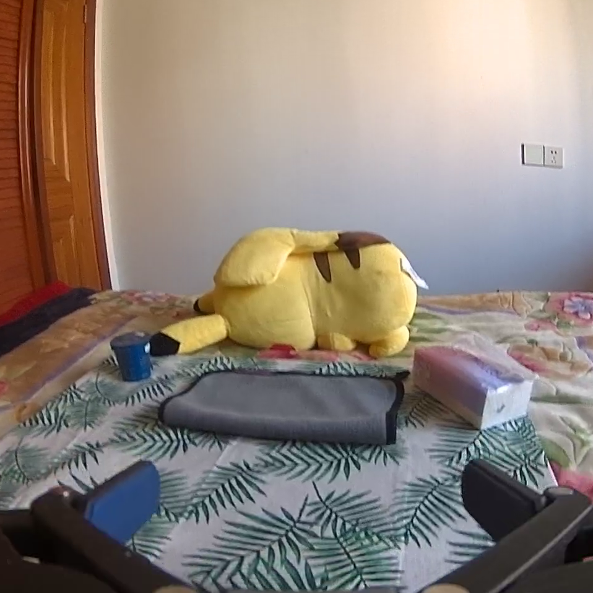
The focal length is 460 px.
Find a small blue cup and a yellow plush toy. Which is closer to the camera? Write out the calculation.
Small blue cup: at (130, 348), depth ≈ 66.8 cm
Yellow plush toy: at (298, 289), depth ≈ 82.1 cm
Depths: 66.8 < 82.1
Answer: small blue cup
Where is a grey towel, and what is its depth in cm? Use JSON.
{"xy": [291, 406], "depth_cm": 58.0}
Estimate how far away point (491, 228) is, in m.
1.651
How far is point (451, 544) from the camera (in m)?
0.356
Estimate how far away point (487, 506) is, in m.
0.109
